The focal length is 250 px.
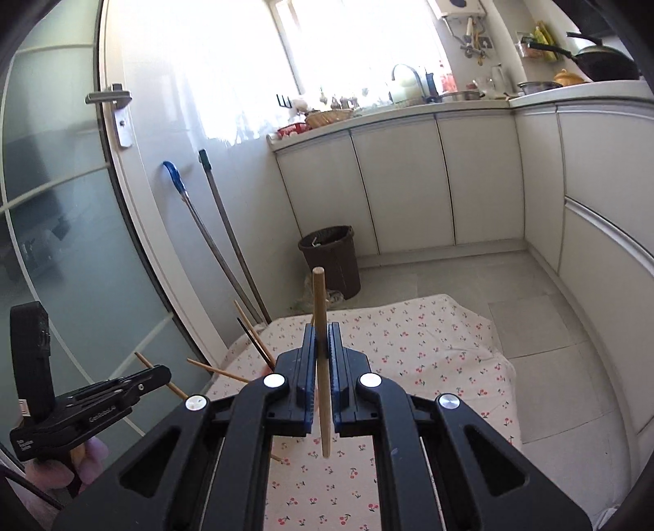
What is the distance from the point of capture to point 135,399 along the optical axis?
13.4 centimetres

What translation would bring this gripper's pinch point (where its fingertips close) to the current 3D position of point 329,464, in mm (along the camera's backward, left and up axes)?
(-168, -9, -257)

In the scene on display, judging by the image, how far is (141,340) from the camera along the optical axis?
16.05 inches

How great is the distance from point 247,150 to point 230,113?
0.195 m

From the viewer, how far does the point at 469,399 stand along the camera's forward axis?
1.047ft

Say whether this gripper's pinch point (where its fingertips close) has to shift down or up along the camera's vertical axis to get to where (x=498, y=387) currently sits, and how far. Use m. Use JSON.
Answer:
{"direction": "down", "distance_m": 0.161}

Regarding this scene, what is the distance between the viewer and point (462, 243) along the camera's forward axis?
113.5 cm

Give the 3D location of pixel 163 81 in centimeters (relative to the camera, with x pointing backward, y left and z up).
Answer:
(-53.0, 53.0, 62.8)

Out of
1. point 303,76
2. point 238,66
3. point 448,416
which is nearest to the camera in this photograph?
point 448,416

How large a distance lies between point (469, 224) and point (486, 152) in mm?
370

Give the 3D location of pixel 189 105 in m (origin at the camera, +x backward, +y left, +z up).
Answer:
(-0.659, 0.474, 0.587)

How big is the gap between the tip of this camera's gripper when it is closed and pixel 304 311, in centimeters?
102.9

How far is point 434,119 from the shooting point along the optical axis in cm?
88.5

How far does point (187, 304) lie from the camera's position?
1.738 ft

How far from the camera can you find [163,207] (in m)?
0.593

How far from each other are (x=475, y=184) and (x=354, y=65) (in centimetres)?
121.9

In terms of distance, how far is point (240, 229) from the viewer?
922mm

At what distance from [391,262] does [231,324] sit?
87.3 centimetres

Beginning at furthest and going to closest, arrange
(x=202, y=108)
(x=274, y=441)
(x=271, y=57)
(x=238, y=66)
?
(x=271, y=57) → (x=238, y=66) → (x=202, y=108) → (x=274, y=441)

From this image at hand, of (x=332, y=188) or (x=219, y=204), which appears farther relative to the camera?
(x=332, y=188)

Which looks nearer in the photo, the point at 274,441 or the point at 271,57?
the point at 274,441

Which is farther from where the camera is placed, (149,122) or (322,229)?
(322,229)

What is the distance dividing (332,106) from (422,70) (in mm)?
669

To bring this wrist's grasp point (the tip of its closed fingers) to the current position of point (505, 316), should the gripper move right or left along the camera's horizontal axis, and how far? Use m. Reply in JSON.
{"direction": "right", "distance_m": 0.674}

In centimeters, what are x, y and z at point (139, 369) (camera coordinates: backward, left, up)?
(-38.3, 37.4, -20.2)

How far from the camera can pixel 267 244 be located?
1084mm

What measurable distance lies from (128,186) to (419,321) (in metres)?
0.696
